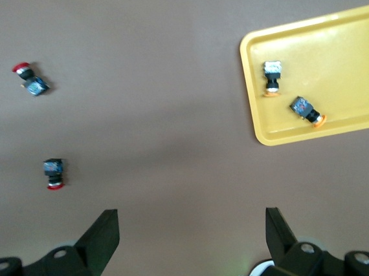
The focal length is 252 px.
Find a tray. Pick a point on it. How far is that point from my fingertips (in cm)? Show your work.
Where the fingertips would meet: pixel (192, 212), depth ≈ 16.4 cm
Tray: pixel (349, 43), depth ≈ 56.1 cm
Forward = object depth − fingertip depth = 56.1 − 16.4 = 39.7 cm
Right of the fingertips ≈ 32.9 cm
Down from the fingertips ≈ -23.7 cm
Total distance = √(forward² + right² + down²) = √(39.7² + 32.9² + (-23.7)²) = 56.7 cm
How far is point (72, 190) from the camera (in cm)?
68.6
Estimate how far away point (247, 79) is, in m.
0.57
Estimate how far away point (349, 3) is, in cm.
54.1
